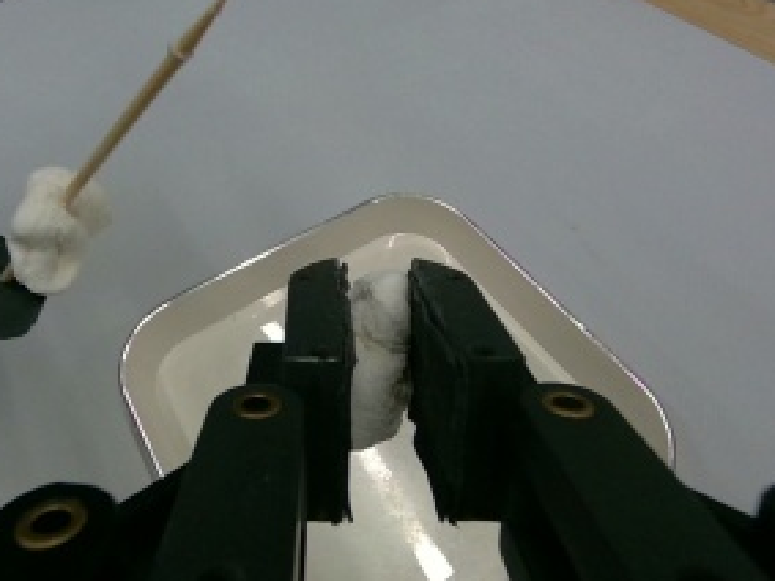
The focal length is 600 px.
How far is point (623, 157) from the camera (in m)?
0.286
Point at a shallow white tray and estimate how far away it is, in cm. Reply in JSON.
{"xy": [392, 554], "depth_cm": 18.3}
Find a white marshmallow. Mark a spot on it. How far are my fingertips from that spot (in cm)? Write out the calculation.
Where the fingertips would meet: at (369, 305), depth ≈ 11.2 cm
White marshmallow: at (50, 237), depth ≈ 12.0 cm
Forward = object depth − fingertip depth = 12.0 − 11.2 = 0.8 cm
Right of the fingertips ≈ -6.4 cm
Down from the fingertips ≈ -1.3 cm
Straight-line distance = √(forward² + right² + down²) = √(0.8² + (-6.4)² + (-1.3)²) = 6.6 cm
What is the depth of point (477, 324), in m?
0.082
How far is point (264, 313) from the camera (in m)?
0.242
